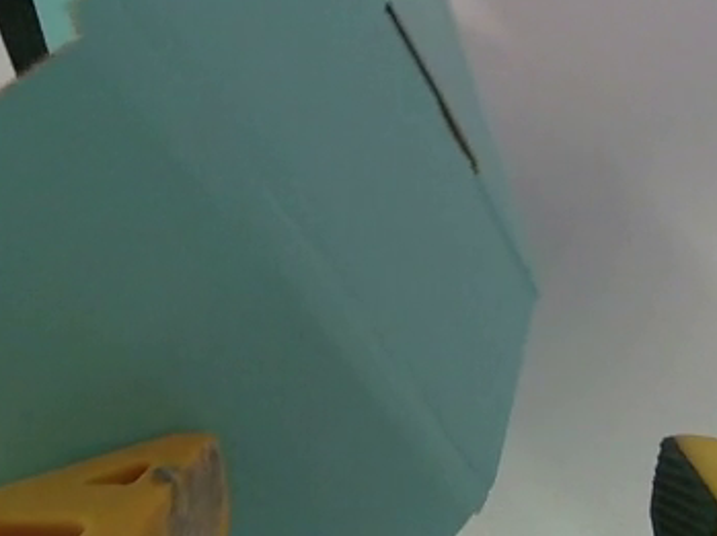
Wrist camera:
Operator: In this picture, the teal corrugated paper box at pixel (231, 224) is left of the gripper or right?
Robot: left
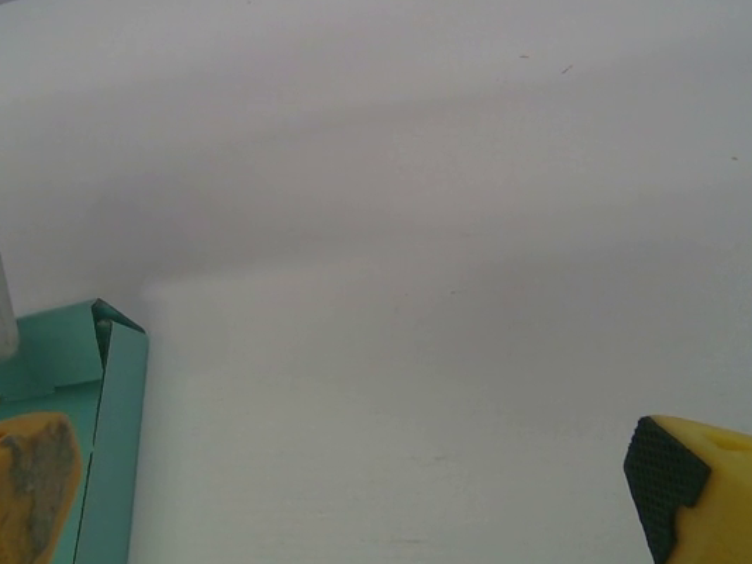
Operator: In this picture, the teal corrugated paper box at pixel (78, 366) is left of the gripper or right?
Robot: left
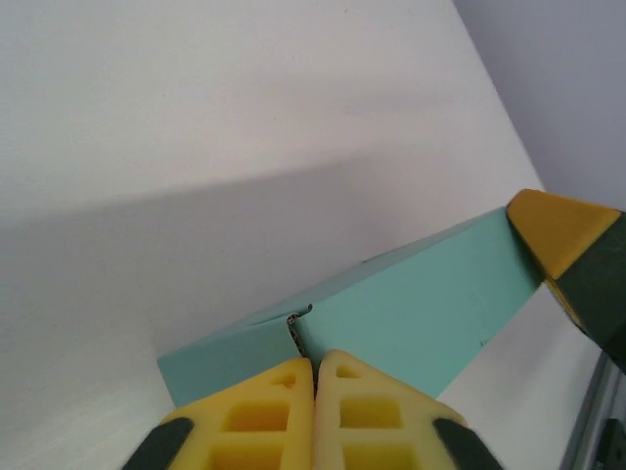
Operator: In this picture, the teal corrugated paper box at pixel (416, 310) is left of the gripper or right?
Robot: right
